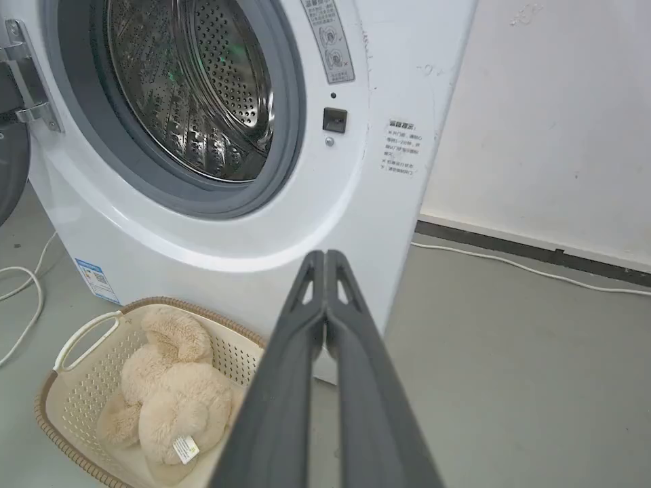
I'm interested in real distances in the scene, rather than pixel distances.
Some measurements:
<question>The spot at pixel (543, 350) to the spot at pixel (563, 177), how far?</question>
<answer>15.3 inches</answer>
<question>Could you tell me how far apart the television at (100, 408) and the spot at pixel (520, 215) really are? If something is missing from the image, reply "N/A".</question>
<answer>N/A</answer>
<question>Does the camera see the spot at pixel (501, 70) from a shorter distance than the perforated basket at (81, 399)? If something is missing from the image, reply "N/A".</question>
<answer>No</answer>
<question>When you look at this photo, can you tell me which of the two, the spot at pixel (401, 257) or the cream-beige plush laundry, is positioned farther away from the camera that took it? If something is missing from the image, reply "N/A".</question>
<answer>The cream-beige plush laundry</answer>
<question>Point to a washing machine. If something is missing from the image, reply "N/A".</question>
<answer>(265, 224)</answer>
